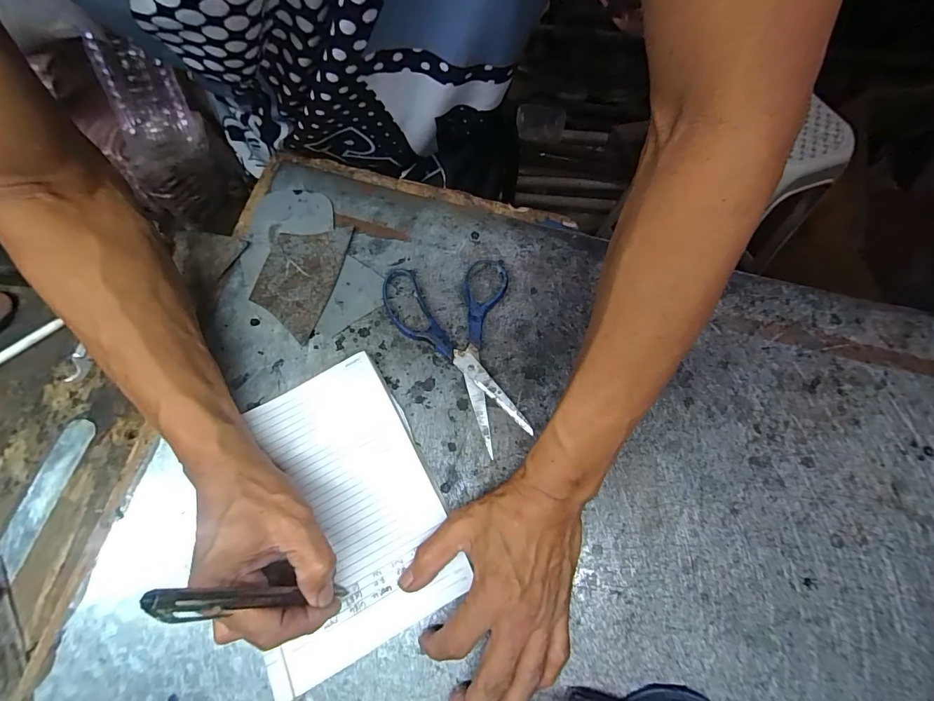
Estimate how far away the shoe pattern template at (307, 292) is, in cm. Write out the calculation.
Opposite edges: (347, 227), (301, 344)
Actual size across the view ≈ 11.3 cm
Size in the image = sqrt((347 - 301)^2 + (344 - 227)^2) = 126 px
Focal length ≈ 410 px
Distance from the camera = focal length * actual size / size in the image = 410 * 11.3 / 126 = 36.8 cm
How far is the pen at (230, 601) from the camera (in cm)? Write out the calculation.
Opposite edges: (140, 606), (305, 601)
Actual size across the view ≈ 9.6 cm
Size in the image = sqrt((305 - 140)^2 + (606 - 601)^2) = 165 px
Distance from the camera = focal length * actual size / size in the image = 410 * 9.6 / 165 = 23.9 cm
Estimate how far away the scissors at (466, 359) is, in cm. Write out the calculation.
Opposite edges: (464, 277), (493, 458)
Actual size across the view ≈ 15.6 cm
Size in the image = sqrt((493 - 464)^2 + (458 - 277)^2) = 183 px
Distance from the camera = focal length * actual size / size in the image = 410 * 15.6 / 183 = 35.0 cm
